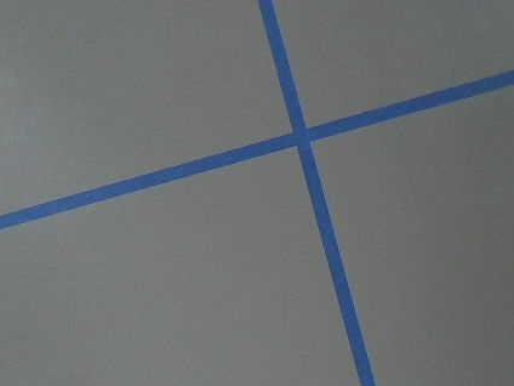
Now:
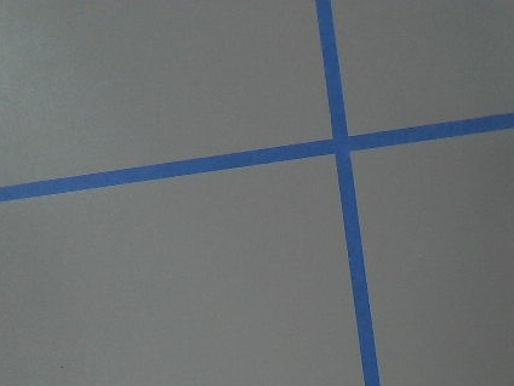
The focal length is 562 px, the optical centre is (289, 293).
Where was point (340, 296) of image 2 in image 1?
[318, 276]
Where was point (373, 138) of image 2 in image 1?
[330, 127]
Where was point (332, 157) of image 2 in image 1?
[295, 149]
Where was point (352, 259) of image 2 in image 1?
[325, 240]
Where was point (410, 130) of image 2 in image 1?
[363, 115]
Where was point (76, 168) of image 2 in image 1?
[61, 190]
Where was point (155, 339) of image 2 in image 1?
[153, 338]
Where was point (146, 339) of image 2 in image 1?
[144, 340]
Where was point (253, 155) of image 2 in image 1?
[222, 158]
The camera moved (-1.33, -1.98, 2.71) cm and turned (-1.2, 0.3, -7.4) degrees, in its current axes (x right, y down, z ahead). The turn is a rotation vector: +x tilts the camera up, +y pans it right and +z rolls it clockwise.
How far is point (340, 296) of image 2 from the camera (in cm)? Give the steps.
Same point in image 1: (318, 276)
Lens distortion: small
Without the rotation = (318, 276) rotated by (1.2, -0.3, 7.4) degrees = (318, 268)
Shift in y = 268 - 296 = -28 px
Pixels from centre = 268 - 293 = -25 px
Depth = (focal length * move down - pixels from centre * move ahead) / shift = (562 * (-1.98) - (-25) * 2.71) / (-28) = (-1112.76 - (-67.75)) / (-28) = -1045.01 / (-28) = 37.3 cm
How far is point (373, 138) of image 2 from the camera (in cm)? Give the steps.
Same point in image 1: (330, 127)
Lens distortion: small
Without the rotation = (330, 127) rotated by (1.2, -0.3, 7.4) degrees = (349, 121)
Shift in x = 349 - 373 = -24 px
Pixels from centre = 349 - 289 = 60 px
Depth = (focal length * move right - pixels from centre * move ahead) / shift = (562 * (-1.33) - 60 * 2.71) / (-24) = (-747.46 - 162.6) / (-24) = -910.06 / (-24) = 37.9 cm
